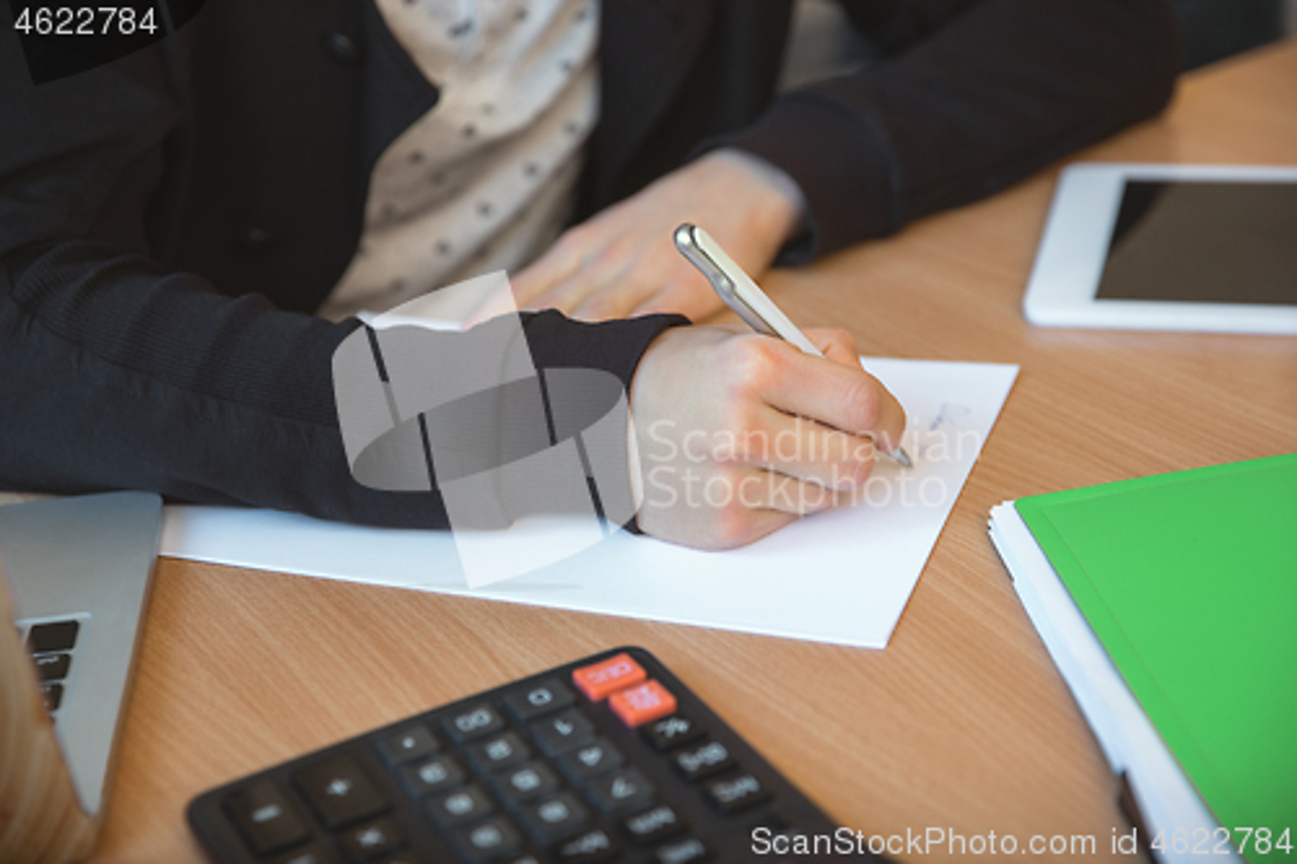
1. How long is the white sheet of paper seen at (660, 577) in reality? No need to be exact.
0.27 m
2. Tell me how wide the silver pen is. No need to be exact.
0.01 m
3. i need the depth for the silver pen
No need to be exact.
0.62 m
